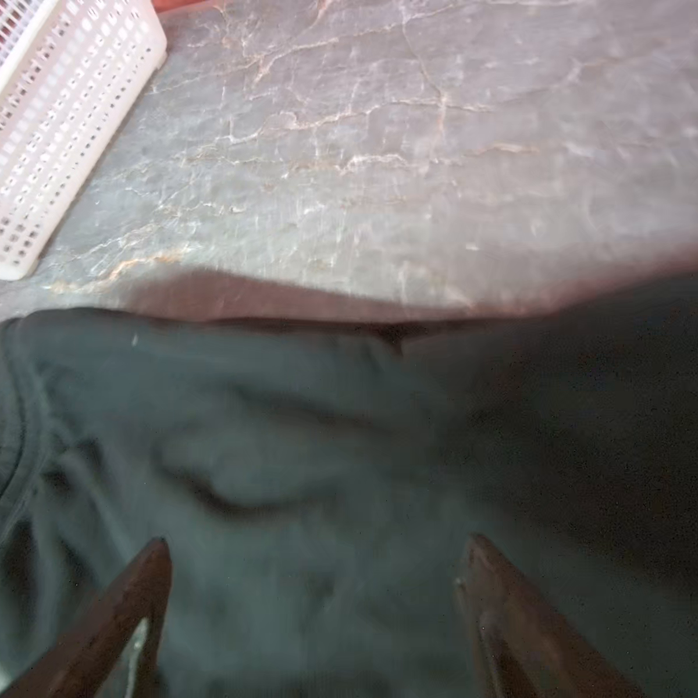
The side of the gripper that the white perforated plastic basket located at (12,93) is on is the left.
In the pointing direction, the distance still to close between the jaws and the white perforated plastic basket is 11 in.
